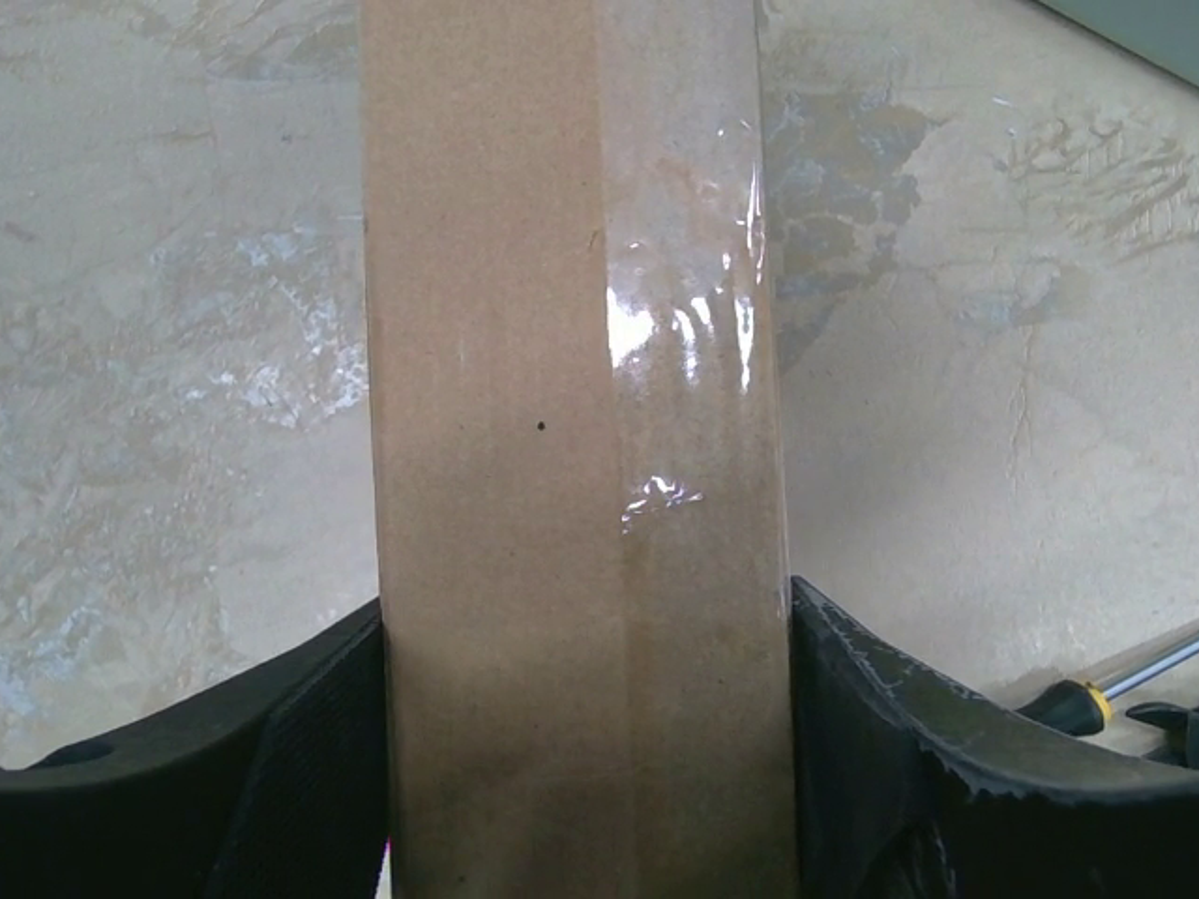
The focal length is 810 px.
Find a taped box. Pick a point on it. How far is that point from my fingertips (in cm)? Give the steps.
Where the fingertips would meet: pixel (604, 589), depth ~ 14.8 cm
Taped box: pixel (572, 375), depth ~ 11.3 cm
Ahead = object depth - fingertip depth = 11.3 - 14.8 = -3.5 cm
Right of the fingertips ~ -0.3 cm
Down from the fingertips ~ -3.6 cm
Distance = sqrt(ahead**2 + right**2 + down**2) = sqrt((-3.5)**2 + (-0.3)**2 + (-3.6)**2) = 5.0 cm
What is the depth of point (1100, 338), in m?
0.309
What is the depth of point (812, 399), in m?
0.304
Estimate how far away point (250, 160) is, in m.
0.299
